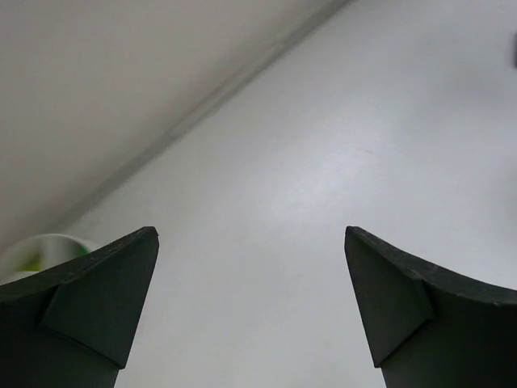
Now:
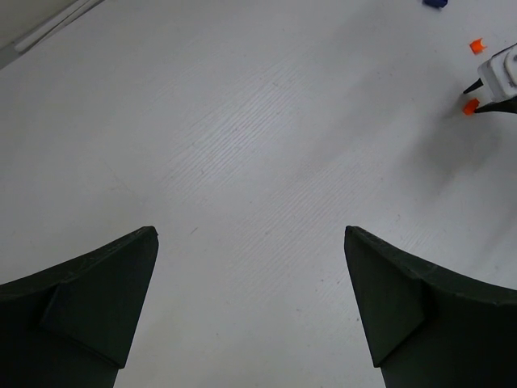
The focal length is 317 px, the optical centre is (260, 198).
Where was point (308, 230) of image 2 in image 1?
hidden
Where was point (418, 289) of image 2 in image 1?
on the gripper
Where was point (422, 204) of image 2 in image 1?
out of view
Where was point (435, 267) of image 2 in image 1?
on the gripper
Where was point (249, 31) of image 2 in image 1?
[352, 113]
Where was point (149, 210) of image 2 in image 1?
[269, 261]
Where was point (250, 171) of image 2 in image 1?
hidden
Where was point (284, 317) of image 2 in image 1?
hidden
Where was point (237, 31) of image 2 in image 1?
[341, 114]
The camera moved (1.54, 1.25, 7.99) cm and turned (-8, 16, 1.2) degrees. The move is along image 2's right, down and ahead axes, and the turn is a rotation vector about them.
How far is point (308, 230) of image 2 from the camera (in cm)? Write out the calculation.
In image 1: hidden, so can't triangulate
Depth by eye ≈ 37.3 cm
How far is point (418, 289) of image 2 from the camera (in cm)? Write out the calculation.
In image 1: it moves with the camera, so can't triangulate
Depth by eye ≈ 8.0 cm
